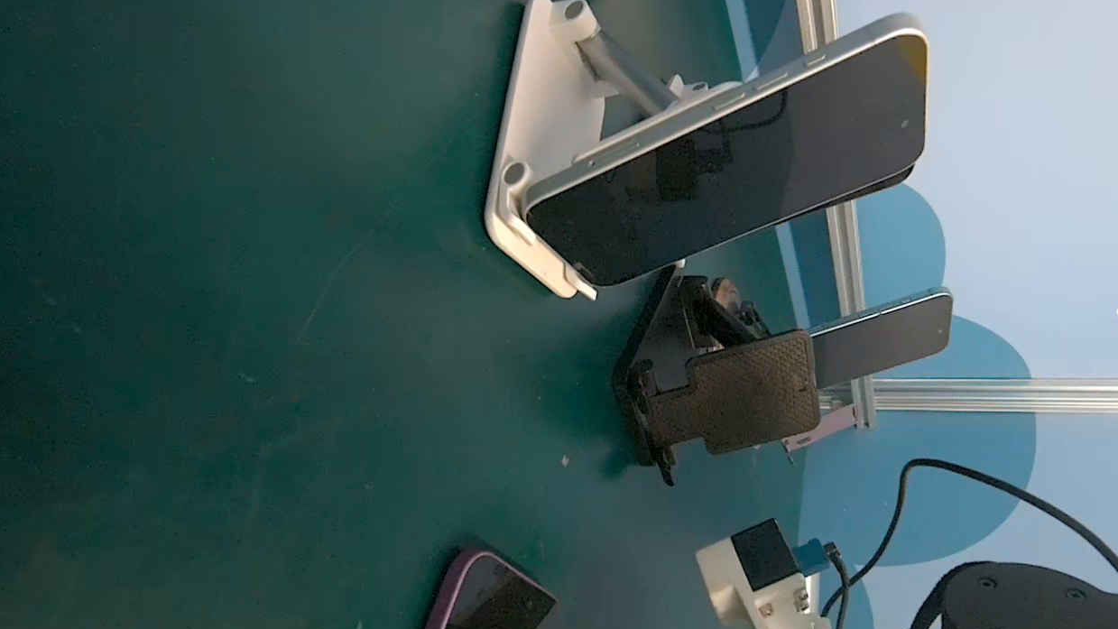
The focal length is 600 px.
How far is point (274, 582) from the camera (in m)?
0.151
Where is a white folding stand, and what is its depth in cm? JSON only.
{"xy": [551, 119], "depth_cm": 25.2}
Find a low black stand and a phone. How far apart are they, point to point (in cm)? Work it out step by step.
Low black stand: pixel (714, 378), depth ~ 31.4 cm
Phone: pixel (786, 145), depth ~ 21.4 cm
Difference in the image plane ~ 8.3 cm
Depth difference = 31.4 - 21.4 = 10.0 cm
Straight-line distance = sqrt(difference in the image plane**2 + depth difference**2) = sqrt(8.3**2 + 10.0**2) = 13.0 cm
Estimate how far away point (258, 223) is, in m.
0.149
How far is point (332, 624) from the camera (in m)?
0.166
